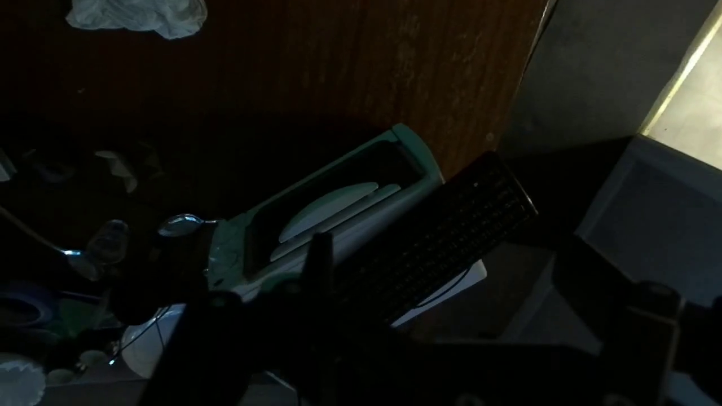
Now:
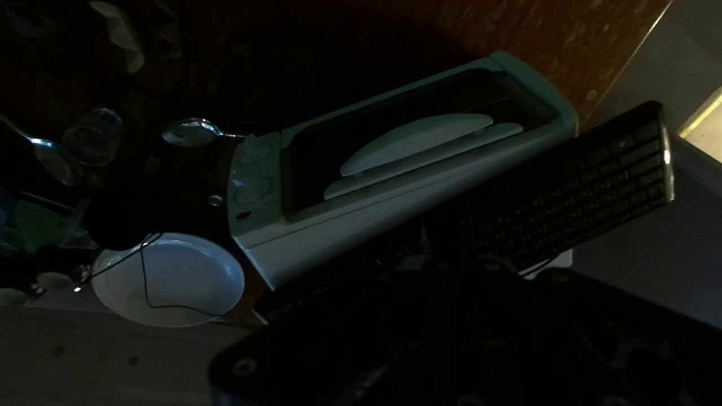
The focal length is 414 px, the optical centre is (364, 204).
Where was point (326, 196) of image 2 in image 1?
[271, 259]
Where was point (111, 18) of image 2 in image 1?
[110, 159]
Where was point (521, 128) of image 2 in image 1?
[399, 187]
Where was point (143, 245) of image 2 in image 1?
[157, 317]
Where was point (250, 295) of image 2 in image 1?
hidden
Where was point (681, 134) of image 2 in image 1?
[644, 132]
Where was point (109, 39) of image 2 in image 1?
[111, 172]
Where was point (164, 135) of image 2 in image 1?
[160, 231]
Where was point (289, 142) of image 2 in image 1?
[251, 220]
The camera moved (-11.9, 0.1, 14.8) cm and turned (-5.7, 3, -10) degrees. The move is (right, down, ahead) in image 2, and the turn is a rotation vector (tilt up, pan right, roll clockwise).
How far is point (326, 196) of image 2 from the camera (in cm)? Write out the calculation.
Same point in image 1: (271, 259)
Lens distortion: small
Corrected for the turn = (271, 259) rotated by (5.7, -3, 10) degrees = (244, 199)
Shift in x = 244 − 326 = -82 px
Pixels from centre = 244 − 364 = -120 px
Depth = (focal length × move right − pixels from centre × move ahead) / shift = (414 × (-11.9) − (-120) × 14.8) / (-82) = (-4926.6 − (-1776)) / (-82) = -3150.6 / (-82) = 38.4 cm
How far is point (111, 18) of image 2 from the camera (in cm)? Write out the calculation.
Same point in image 1: (110, 159)
Lens distortion: small
Corrected for the turn = (110, 159) rotated by (5.7, -3, 10) degrees = (89, 66)
Shift in y = 66 − 18 = 48 px
Pixels from centre = 66 − 204 = -138 px
Depth = (focal length × move down − pixels from centre × move ahead) / shift = (414 × 0.1 − (-138) × 14.8) / 48 = (41.4 − (-2042.4)) / 48 = 2083.8 / 48 = 43.4 cm
